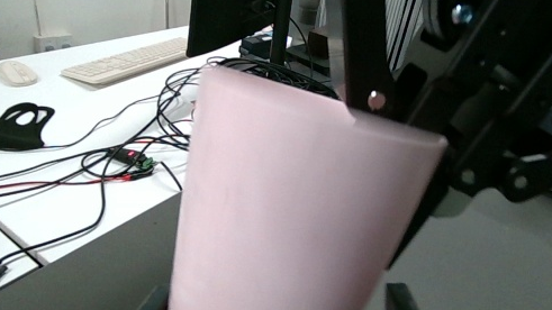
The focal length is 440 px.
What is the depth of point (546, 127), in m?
0.13
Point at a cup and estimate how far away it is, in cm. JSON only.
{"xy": [304, 188], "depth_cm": 9.6}
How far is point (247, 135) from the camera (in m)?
0.10
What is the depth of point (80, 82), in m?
1.06
